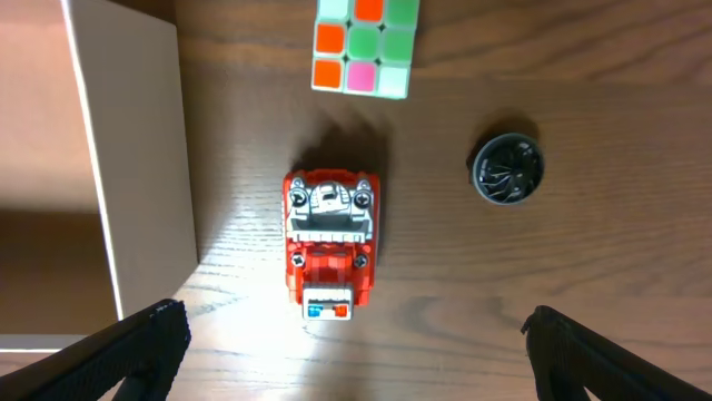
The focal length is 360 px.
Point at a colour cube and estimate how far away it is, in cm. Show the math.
Position in the image: (364, 28)
Endpoints: (313, 39), (412, 50)
Apparent span = sqrt((412 - 313)^2 + (50 - 39)^2) = 100 px
Physical span ≈ 5.5 cm
Distance = focal length * physical span / apparent span = 360 * 5.5 / 100 = 19.8 cm
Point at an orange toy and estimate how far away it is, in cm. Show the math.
Position in the image: (332, 196)
Endpoints: (331, 169), (331, 319)
Apparent span = 319 - 169 = 150 px
Physical span ≈ 9.6 cm
Distance = focal length * physical span / apparent span = 360 * 9.6 / 150 = 23.0 cm
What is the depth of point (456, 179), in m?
0.283
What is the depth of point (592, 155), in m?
0.279
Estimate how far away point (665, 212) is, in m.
0.295
